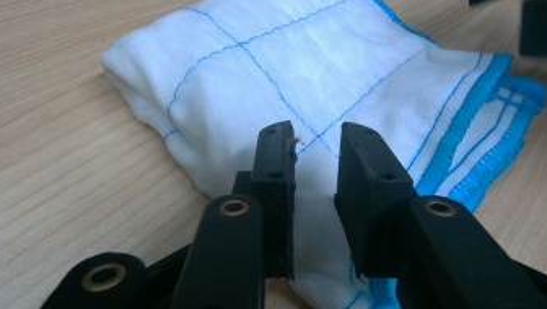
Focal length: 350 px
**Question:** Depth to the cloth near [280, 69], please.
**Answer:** About 13.9 cm

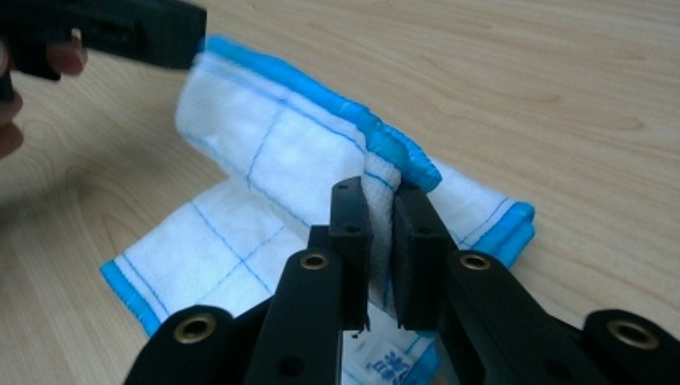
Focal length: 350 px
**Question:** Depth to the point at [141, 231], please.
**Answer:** About 19.2 cm

